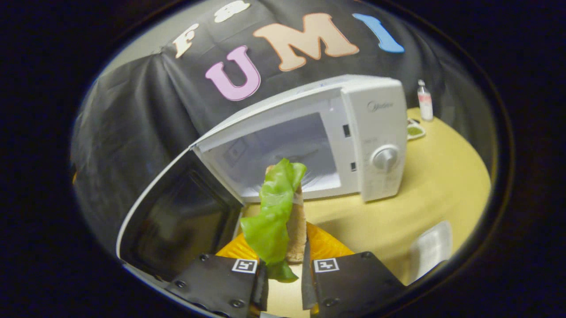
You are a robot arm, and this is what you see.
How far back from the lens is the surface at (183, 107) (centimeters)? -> 64.7 centimeters
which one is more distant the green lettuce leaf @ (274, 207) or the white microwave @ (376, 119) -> the white microwave
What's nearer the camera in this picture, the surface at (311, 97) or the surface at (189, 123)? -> the surface at (311, 97)
